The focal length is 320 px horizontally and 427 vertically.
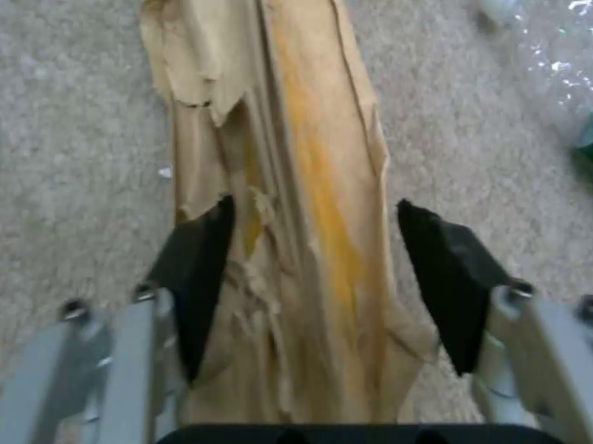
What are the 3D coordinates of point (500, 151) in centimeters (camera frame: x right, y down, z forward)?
(11.4, -3.0, 17.4)

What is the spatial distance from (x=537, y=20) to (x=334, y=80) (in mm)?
161

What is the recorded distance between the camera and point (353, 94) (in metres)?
0.148

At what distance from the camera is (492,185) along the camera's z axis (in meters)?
0.166

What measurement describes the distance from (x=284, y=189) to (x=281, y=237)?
0.014 meters

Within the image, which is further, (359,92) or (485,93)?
(485,93)

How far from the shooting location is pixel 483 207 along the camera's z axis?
16.1cm

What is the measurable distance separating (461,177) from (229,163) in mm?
118

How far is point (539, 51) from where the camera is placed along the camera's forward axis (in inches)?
7.92

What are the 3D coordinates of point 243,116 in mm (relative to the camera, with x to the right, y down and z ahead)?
(-23, -34, 132)

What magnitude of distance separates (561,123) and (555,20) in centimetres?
6.2

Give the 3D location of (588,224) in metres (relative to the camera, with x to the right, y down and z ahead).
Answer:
(0.169, 0.001, 0.180)

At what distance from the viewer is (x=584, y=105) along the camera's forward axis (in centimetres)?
19.6

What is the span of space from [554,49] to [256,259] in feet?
0.720

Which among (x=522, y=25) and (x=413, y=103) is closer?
(x=413, y=103)

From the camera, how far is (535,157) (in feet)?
0.594

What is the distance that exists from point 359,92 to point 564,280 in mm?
133

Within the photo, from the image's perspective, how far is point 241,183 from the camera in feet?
0.433

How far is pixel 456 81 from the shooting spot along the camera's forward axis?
6.98 inches

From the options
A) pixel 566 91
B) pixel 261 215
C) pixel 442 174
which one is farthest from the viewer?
pixel 566 91

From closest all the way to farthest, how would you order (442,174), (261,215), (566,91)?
(261,215)
(442,174)
(566,91)

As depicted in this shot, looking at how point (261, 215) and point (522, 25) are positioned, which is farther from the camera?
point (522, 25)

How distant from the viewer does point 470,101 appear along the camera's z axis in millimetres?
177
